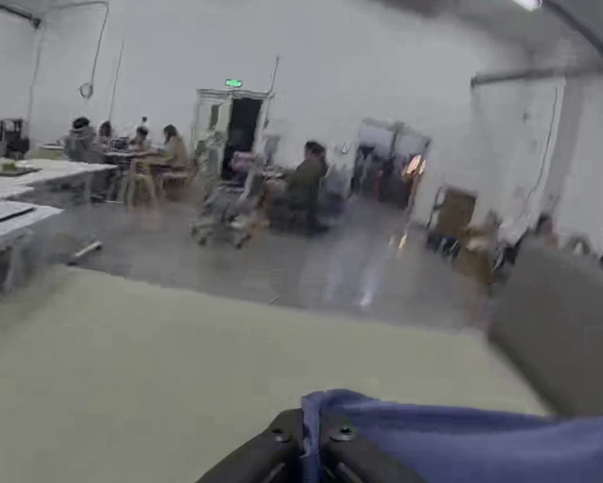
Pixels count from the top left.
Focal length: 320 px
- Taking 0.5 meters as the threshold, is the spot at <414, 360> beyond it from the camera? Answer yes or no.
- yes
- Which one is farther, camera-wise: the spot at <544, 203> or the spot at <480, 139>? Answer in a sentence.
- The spot at <480, 139> is further.
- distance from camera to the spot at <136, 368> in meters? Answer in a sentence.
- It's about 0.74 meters away.
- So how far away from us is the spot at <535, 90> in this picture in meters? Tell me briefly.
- About 6.37 meters from the camera.
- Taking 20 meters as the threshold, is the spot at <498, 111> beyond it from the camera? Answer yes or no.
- no
